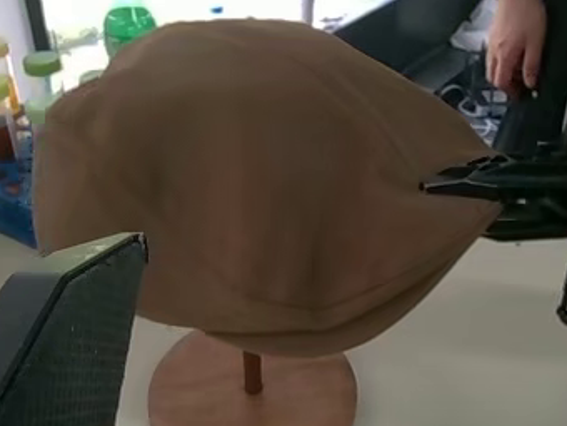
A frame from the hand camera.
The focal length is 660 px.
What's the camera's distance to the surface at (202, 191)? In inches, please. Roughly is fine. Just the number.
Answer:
11
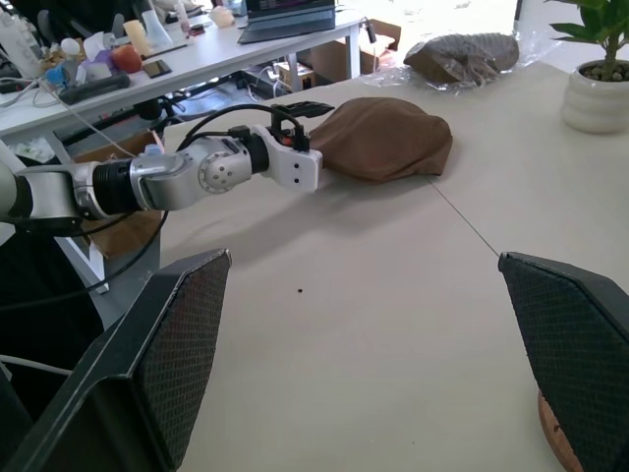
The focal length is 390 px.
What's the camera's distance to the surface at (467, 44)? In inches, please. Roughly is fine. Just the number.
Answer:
29
